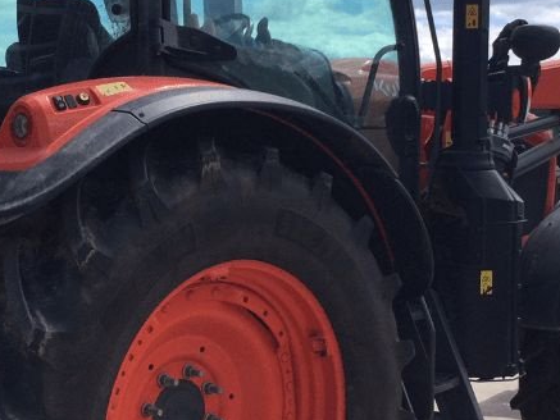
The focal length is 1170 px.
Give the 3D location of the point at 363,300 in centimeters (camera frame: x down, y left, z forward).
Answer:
(24, -22, 310)

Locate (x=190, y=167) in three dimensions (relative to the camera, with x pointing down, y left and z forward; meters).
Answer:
(-0.10, 0.21, 2.74)

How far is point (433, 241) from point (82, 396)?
1.92 m

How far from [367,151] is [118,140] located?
85cm

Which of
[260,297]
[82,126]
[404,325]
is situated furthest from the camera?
[404,325]

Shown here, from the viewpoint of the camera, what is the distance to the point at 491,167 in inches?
161

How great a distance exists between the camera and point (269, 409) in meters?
3.12

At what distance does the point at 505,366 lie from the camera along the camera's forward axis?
4.02 meters

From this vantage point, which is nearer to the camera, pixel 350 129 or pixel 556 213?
pixel 350 129

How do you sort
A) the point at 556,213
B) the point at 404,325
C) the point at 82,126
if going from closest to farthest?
1. the point at 82,126
2. the point at 404,325
3. the point at 556,213

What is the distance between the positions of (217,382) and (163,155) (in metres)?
0.65

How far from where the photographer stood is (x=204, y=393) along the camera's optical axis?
9.76 ft

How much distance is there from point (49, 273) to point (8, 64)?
107 centimetres

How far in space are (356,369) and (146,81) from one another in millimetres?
951

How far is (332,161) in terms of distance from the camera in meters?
3.19

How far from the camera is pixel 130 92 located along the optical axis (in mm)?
2736

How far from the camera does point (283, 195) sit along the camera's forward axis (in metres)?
2.89

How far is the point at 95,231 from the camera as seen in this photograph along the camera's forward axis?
2533 mm

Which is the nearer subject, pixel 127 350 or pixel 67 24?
pixel 127 350

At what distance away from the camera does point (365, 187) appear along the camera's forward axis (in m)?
3.33

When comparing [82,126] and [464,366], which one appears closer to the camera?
[82,126]

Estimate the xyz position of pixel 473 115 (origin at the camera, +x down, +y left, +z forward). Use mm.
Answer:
(-326, -668, 4089)

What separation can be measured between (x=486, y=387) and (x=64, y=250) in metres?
4.61
